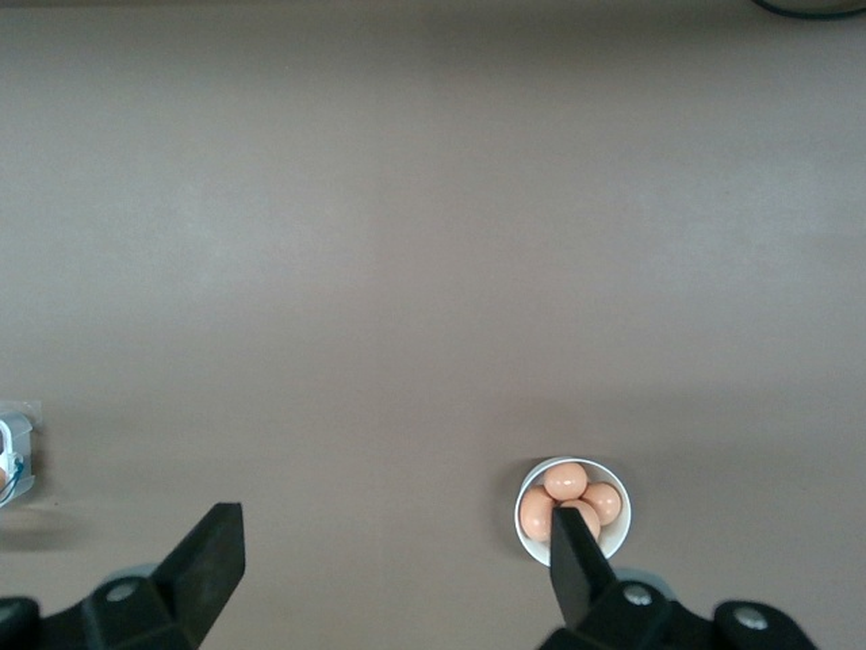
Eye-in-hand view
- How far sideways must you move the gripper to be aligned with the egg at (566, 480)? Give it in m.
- right by 0.144 m
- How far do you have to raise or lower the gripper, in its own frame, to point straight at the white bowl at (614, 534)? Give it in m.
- down by 0.190 m
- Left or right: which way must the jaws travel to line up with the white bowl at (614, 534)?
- right
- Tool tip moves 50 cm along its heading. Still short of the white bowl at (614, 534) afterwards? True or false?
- false
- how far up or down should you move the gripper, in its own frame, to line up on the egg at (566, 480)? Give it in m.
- down by 0.135 m
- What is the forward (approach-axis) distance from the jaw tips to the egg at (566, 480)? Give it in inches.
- 13.6 in
